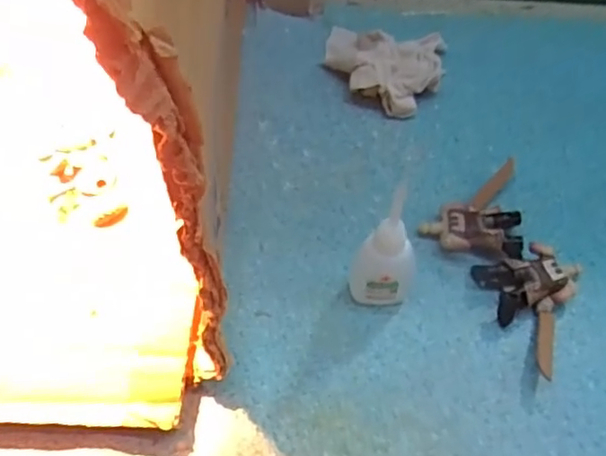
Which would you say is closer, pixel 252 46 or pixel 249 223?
pixel 249 223

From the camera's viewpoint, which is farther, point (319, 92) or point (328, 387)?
point (319, 92)

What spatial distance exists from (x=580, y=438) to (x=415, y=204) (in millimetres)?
160

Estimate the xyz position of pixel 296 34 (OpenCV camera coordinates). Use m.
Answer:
(-0.005, -0.152, 0.477)

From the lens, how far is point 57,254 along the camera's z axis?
35.3 centimetres

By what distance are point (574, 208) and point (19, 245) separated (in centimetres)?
34.2

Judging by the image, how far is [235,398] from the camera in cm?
31.5

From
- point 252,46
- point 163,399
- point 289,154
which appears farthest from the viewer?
point 252,46

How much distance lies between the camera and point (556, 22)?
1.600 feet

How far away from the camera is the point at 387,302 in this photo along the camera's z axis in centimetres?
34.9

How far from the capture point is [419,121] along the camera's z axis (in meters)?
0.427

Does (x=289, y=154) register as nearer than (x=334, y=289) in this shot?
No

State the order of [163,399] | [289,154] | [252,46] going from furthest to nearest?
[252,46], [289,154], [163,399]

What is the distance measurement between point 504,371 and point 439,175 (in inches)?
5.31

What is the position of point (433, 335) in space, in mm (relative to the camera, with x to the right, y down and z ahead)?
(72, 60, 338)

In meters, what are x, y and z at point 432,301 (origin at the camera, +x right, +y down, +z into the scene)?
(0.074, 0.042, 0.349)

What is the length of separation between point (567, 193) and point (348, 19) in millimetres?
219

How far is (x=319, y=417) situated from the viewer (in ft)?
1.024

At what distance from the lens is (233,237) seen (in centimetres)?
37.0

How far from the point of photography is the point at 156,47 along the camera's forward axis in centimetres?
13.9

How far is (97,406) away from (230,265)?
105mm

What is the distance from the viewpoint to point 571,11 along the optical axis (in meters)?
0.489

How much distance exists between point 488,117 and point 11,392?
1.136 feet
